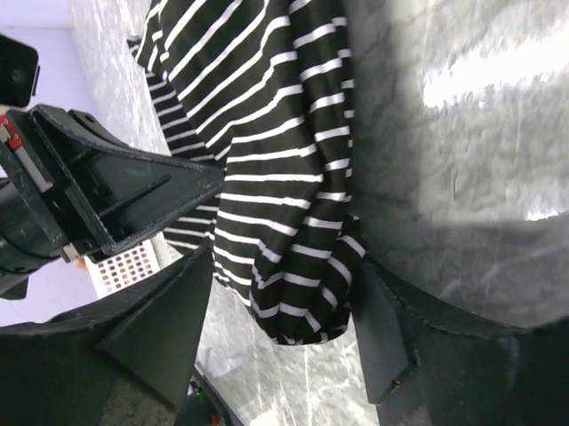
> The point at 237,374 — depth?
about 39.2 centimeters
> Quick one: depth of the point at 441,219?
about 10.9 centimeters
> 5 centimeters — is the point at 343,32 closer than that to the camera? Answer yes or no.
no
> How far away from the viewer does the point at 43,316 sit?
about 72.0 centimeters
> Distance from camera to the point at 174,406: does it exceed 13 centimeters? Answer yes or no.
no
